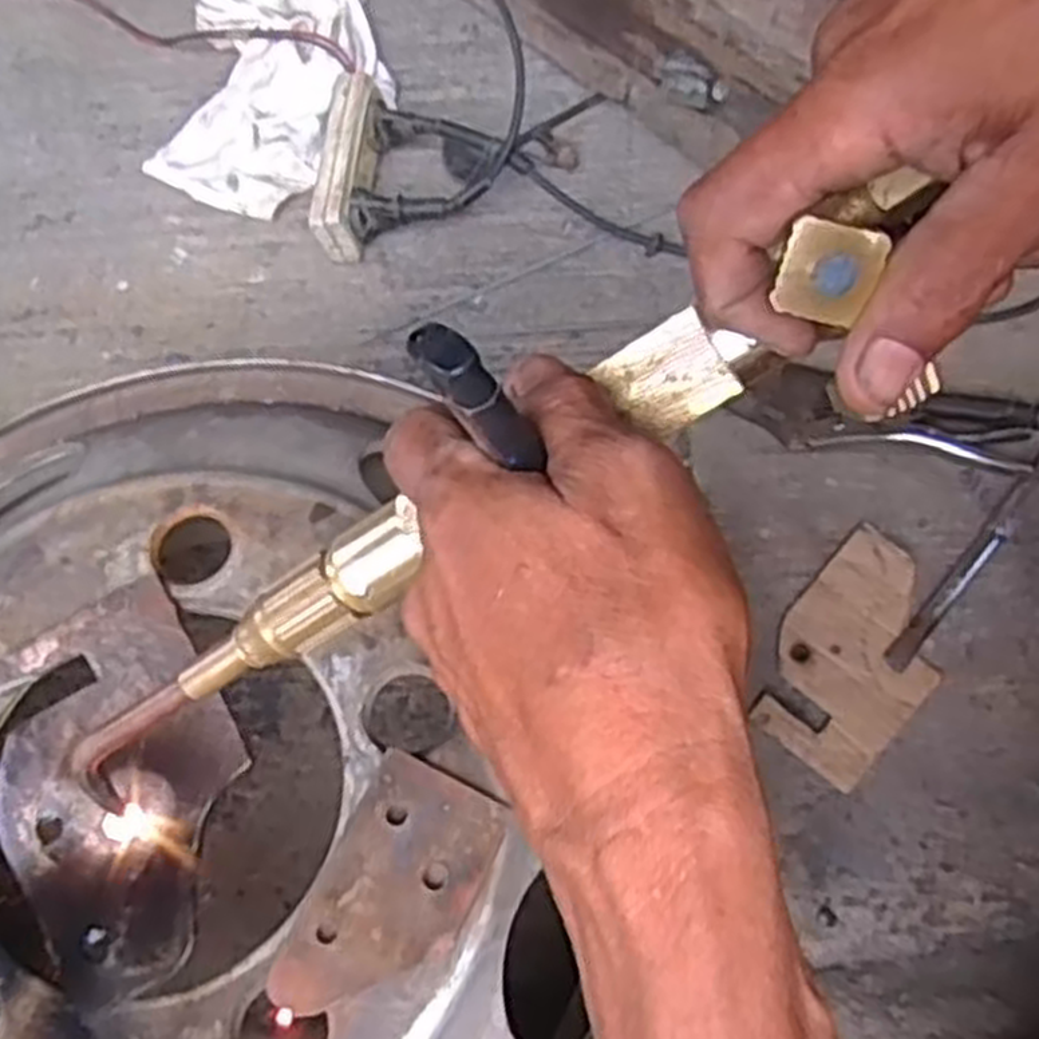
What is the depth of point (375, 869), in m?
0.387
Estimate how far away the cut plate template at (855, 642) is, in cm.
64.1
